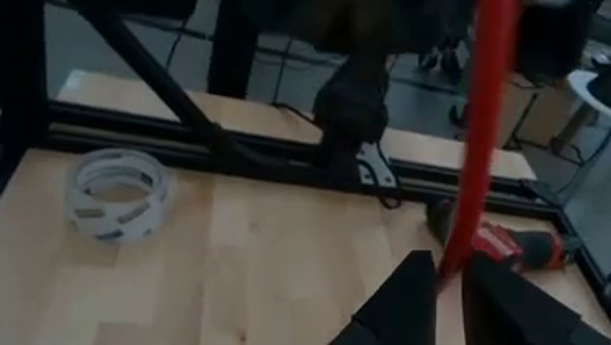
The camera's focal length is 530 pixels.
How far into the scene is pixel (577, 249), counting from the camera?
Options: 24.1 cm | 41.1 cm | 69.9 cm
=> 69.9 cm
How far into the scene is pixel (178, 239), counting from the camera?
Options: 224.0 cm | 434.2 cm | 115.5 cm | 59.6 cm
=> 59.6 cm
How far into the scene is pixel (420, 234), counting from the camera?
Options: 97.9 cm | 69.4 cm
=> 69.4 cm
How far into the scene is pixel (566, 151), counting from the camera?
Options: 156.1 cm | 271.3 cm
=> 271.3 cm
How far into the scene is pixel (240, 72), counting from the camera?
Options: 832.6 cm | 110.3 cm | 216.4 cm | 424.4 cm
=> 110.3 cm
